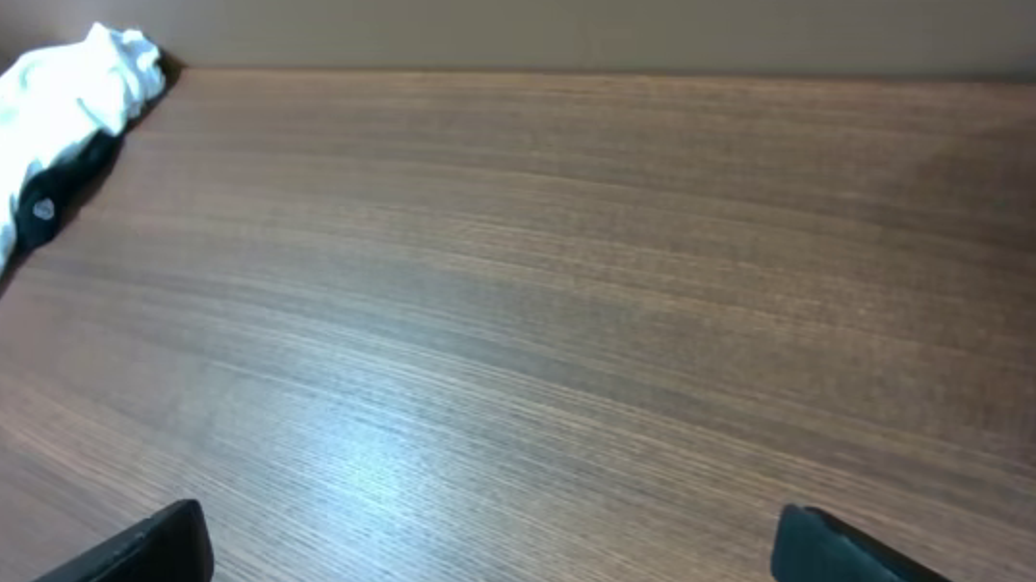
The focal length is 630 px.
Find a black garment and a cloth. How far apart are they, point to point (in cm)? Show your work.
Black garment: at (52, 189), depth ≈ 56.8 cm
Cloth: at (74, 91), depth ≈ 61.5 cm
Offset in the image plane ≈ 10.7 cm
Depth offset = 61.5 - 56.8 = 4.7 cm
Total distance = sqrt(offset in the image plane^2 + depth offset^2) = sqrt(10.7^2 + 4.7^2) = 11.7 cm
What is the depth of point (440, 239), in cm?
40.3
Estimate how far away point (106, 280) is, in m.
0.50
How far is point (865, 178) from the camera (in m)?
0.33
